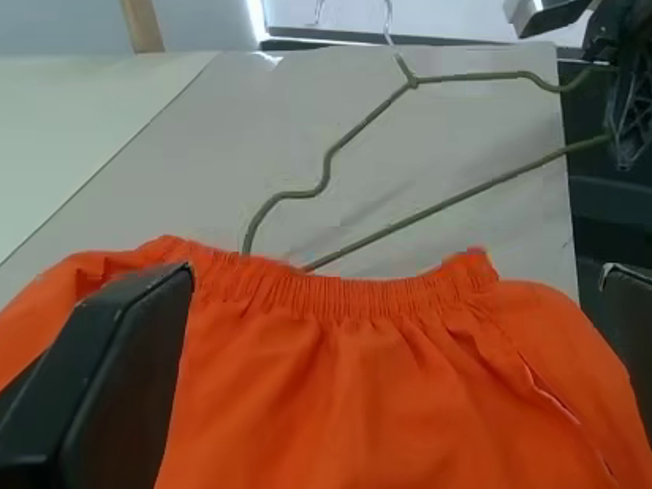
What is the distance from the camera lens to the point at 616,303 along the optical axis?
0.10m

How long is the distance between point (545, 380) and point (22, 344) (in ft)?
0.88

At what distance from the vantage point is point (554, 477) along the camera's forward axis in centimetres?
25.3

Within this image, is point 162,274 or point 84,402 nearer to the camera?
point 84,402

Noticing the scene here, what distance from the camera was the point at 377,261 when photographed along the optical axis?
1.339 ft

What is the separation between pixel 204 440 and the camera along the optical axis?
285mm

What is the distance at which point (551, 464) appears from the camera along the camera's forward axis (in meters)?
0.26

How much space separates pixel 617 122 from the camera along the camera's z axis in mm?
390

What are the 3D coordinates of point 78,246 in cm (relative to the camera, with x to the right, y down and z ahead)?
(-18.2, 0.1, 46.7)

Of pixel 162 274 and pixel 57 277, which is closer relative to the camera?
pixel 162 274

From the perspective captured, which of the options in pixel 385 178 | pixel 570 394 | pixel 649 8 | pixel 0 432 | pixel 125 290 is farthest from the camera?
pixel 385 178

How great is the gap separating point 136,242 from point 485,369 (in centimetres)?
27.3

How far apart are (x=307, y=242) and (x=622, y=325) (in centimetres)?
33.9

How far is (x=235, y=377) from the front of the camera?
1.033 feet

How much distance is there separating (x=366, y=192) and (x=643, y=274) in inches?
15.00

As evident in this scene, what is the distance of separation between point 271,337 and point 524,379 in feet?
0.43

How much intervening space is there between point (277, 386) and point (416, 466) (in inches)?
3.06

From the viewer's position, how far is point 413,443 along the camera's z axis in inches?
10.79

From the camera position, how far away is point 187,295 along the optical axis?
102 millimetres

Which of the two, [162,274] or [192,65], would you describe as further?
[192,65]

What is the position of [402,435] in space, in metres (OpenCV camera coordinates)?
(0.035, 0.085, 0.278)

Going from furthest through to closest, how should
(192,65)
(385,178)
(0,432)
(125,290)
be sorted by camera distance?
(192,65) > (385,178) > (125,290) > (0,432)

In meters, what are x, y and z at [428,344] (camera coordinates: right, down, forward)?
(0.053, 0.050, 0.320)
